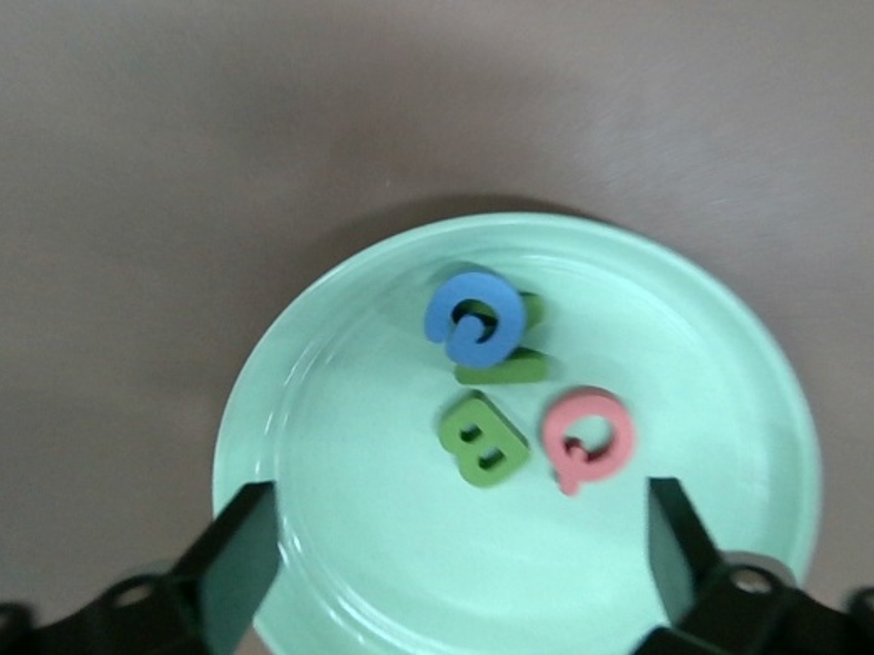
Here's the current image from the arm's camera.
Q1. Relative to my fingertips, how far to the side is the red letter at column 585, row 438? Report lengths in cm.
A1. right: 4.0

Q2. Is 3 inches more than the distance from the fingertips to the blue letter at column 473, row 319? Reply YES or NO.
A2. YES

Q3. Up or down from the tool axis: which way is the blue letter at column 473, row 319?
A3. up

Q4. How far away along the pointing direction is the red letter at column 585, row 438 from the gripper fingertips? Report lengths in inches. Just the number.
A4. 2.5

